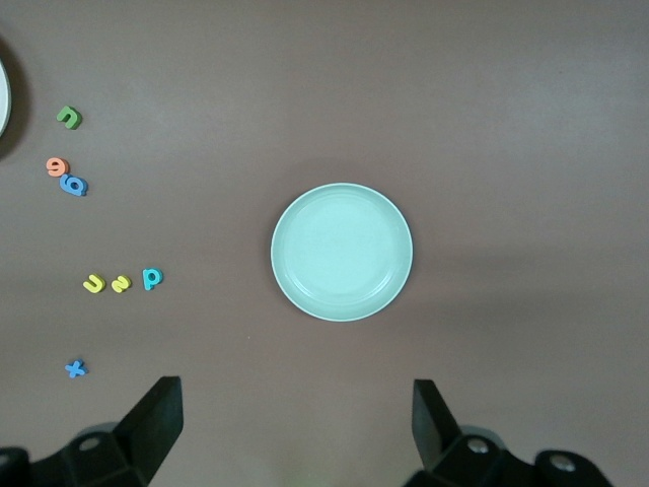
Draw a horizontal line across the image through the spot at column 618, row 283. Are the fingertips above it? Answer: no
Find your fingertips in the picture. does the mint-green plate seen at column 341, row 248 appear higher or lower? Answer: higher
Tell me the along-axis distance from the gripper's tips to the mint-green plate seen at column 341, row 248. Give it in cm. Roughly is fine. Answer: 41 cm
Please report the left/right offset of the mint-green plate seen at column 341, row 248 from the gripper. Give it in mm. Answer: 35 mm right
